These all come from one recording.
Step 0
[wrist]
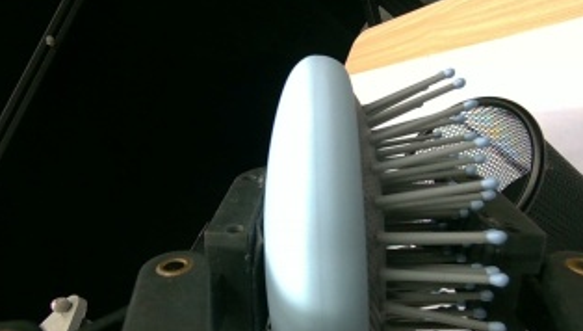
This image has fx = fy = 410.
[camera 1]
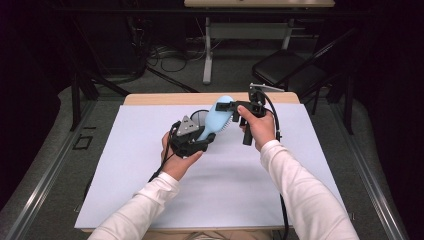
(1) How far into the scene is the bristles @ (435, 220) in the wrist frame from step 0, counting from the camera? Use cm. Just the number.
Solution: 8.3
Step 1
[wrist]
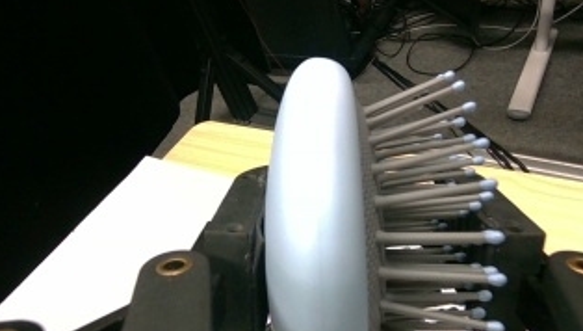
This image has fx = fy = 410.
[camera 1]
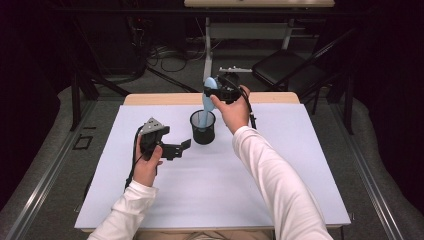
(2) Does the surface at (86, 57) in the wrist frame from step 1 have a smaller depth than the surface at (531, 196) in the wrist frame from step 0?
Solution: No
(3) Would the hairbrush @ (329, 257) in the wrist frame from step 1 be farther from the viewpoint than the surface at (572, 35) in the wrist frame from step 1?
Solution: No
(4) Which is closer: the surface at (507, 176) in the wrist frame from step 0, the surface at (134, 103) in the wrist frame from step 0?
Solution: surface at (507, 176) in the wrist frame from step 0
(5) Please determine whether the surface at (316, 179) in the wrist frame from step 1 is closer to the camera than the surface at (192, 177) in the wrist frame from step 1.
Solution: Yes
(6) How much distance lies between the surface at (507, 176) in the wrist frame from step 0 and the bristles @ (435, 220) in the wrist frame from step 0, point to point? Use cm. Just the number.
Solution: 21.3
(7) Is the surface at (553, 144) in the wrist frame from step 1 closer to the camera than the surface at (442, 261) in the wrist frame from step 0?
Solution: No
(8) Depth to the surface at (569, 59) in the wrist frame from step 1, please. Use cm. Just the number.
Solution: 136.3
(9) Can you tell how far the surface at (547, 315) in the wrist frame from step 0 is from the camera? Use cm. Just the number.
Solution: 6.3
